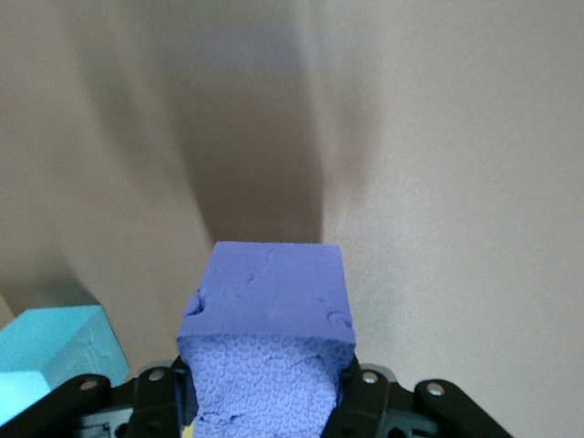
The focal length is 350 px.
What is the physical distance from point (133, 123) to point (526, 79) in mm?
197

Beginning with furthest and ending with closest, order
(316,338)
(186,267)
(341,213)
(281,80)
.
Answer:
(186,267)
(341,213)
(281,80)
(316,338)

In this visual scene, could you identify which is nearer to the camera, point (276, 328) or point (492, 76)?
point (276, 328)

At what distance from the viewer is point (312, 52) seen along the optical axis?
0.549 ft

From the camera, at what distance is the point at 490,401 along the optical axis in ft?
0.819

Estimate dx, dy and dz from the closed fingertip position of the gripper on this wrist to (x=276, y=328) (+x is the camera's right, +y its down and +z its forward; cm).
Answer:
(0.4, -2.7, -4.5)

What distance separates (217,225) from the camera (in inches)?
8.22

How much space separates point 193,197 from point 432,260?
14.3 centimetres

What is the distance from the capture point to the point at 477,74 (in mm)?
166

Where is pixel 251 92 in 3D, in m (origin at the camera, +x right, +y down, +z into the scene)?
(-0.022, -0.065, 0.177)

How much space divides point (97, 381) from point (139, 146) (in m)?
0.126

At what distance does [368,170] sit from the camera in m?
0.189

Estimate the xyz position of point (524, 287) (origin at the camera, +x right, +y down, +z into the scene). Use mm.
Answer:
(137, 39, 210)

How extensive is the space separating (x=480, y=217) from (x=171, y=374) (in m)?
0.172

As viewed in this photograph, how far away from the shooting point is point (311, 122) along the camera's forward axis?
0.181m

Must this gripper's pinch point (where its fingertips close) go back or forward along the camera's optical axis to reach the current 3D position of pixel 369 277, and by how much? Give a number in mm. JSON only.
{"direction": "forward", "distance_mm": 51}

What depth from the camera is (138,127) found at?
7.41 inches

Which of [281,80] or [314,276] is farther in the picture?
[281,80]

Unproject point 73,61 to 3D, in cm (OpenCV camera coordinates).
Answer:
(-11.2, -8.2, 17.7)

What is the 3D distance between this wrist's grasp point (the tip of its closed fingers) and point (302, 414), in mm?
39

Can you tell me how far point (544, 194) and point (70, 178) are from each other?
26.3cm

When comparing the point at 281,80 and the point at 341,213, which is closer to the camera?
the point at 281,80

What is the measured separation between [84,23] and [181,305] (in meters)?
0.167

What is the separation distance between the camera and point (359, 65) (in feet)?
0.552

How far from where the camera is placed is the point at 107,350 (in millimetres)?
242

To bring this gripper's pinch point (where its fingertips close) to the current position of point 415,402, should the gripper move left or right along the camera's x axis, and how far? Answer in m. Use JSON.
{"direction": "right", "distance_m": 0.048}

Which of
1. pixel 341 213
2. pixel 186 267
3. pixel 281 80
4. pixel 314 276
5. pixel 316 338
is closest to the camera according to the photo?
pixel 316 338
